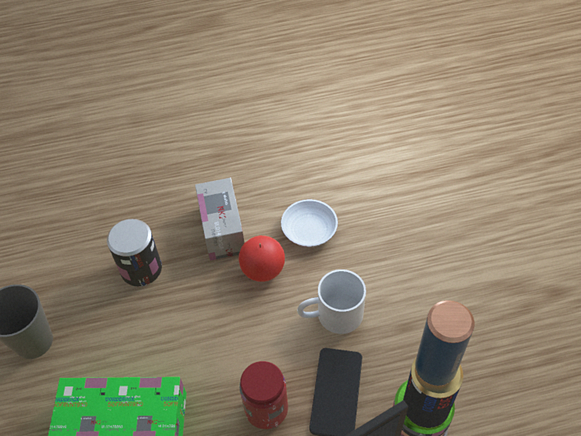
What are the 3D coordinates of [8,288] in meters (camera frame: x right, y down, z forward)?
(-0.449, 0.112, 1.147)

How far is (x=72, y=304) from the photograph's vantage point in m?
1.252

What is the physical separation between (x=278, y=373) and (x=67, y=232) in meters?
0.533

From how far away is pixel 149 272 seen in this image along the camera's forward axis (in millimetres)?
1243

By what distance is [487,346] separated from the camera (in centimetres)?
118.2

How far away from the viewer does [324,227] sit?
1323mm

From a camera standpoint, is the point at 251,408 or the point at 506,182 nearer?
the point at 251,408

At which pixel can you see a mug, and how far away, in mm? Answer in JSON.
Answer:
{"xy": [338, 296], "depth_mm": 1239}

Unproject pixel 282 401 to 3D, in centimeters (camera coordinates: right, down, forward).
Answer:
(-1.1, 26.9, 105.8)

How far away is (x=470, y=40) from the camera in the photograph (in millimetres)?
1604

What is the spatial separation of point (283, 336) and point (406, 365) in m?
0.207

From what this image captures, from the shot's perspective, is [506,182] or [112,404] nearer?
[112,404]

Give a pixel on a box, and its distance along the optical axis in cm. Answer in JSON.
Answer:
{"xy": [220, 219], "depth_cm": 125.8}

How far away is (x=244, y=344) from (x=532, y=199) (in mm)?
604

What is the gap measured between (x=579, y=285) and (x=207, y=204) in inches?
26.08

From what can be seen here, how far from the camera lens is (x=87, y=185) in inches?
55.19

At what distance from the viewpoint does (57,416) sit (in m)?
1.068

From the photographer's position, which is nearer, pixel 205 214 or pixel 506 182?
pixel 205 214

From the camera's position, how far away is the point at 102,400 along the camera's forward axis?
1.080 m
